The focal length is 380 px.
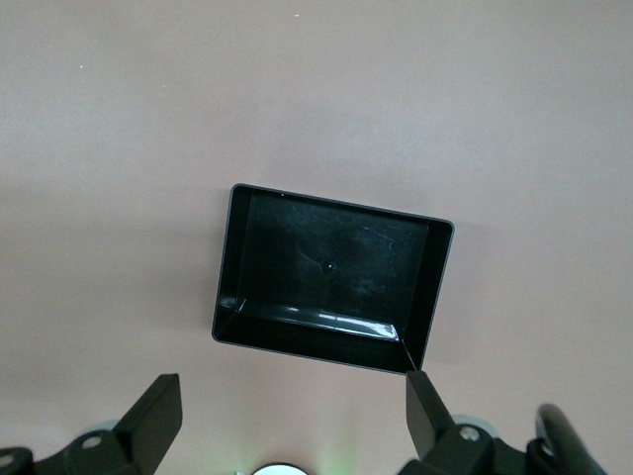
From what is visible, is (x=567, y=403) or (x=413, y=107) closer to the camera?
(x=413, y=107)

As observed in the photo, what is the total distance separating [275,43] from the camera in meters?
0.607

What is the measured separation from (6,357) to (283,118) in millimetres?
674

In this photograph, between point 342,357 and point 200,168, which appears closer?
point 342,357

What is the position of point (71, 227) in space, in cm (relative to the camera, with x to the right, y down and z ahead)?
(-43.2, -2.1, 66.3)

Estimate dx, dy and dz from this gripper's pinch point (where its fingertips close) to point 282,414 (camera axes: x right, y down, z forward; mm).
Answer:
(-57, 263, 538)

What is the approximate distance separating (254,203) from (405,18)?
1.235ft

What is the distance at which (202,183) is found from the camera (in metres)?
0.644

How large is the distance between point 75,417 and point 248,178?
56.3 centimetres

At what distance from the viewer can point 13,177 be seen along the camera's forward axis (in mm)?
653

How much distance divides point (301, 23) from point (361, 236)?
352 mm

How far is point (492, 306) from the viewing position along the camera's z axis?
657 millimetres

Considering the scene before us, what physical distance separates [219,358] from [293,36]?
563 millimetres

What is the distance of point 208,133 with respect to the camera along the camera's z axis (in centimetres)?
63.2

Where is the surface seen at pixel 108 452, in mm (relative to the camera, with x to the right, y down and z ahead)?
(-55, 56, 99)

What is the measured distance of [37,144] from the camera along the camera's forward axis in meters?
0.644

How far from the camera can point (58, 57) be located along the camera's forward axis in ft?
2.041

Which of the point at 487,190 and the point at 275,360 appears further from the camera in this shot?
the point at 275,360

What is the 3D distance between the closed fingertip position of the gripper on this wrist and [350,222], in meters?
0.484

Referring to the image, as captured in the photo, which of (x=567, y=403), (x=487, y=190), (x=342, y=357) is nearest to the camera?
(x=342, y=357)

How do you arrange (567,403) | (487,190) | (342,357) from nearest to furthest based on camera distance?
(342,357) → (487,190) → (567,403)

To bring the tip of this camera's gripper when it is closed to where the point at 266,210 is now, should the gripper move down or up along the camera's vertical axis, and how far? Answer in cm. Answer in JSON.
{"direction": "up", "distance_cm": 10.8}

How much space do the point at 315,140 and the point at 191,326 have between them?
39.1 centimetres

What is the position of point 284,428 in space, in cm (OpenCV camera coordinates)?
(-6.4, 35.2, 70.6)

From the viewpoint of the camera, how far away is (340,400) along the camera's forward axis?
69.3 cm

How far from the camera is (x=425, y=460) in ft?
0.299

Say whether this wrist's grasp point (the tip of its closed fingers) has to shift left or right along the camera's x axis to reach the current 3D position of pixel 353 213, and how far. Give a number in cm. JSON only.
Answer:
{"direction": "right", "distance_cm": 6.8}
